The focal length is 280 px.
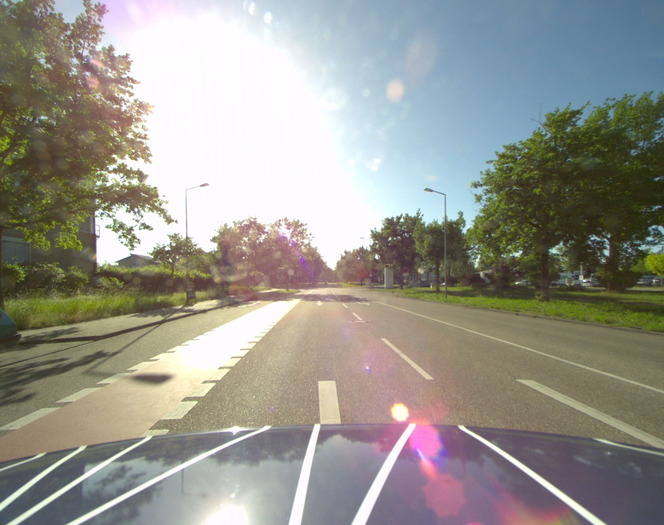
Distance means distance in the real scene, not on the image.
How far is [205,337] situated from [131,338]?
8.25 feet

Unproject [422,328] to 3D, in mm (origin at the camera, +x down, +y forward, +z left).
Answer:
(2339, 9863, -3115)

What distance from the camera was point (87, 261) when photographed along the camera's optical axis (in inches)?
923

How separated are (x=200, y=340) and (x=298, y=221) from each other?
113 ft

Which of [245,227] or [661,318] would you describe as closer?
[661,318]

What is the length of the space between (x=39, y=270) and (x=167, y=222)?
962 centimetres

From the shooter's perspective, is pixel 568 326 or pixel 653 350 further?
pixel 568 326

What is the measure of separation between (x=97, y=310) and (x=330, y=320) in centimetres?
1048

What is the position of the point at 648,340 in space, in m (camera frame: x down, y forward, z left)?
(2.31, 8.54, -9.19)

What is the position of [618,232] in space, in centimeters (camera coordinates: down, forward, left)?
(-127, 1347, -1281)

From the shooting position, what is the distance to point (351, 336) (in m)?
8.19

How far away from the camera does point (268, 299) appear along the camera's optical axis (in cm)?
2665

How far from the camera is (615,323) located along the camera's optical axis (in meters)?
10.3

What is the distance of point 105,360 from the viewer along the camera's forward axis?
6.18 meters

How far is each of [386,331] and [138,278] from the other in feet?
78.4

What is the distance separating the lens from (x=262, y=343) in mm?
7597

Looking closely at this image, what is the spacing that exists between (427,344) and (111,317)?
13754 millimetres

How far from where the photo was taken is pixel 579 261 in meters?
12.9

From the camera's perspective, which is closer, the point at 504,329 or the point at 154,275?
the point at 504,329

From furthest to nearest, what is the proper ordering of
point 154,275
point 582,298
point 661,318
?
point 154,275 > point 582,298 > point 661,318

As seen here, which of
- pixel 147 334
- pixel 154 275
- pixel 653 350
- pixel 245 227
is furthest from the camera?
pixel 245 227

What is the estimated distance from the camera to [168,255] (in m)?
21.1

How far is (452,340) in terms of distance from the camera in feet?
25.6
